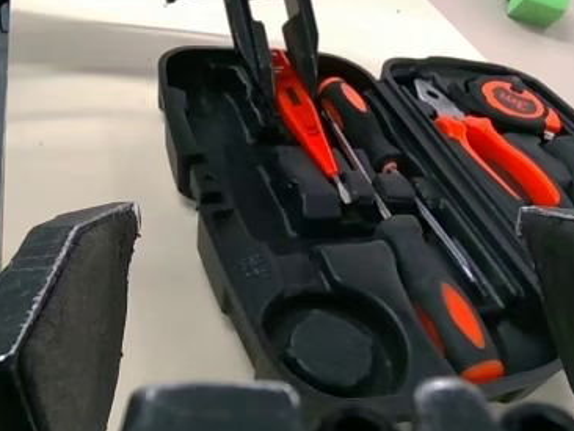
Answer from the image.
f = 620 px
| distant one of the spot at pixel [228, 10], the spot at pixel [61, 270] | the spot at pixel [228, 10] |
| far object the spot at pixel [325, 126] vs the spot at pixel [486, 76] | the spot at pixel [486, 76] |
| 3D distance between the spot at pixel [303, 215] and the spot at pixel [358, 320] | 0.060 m |
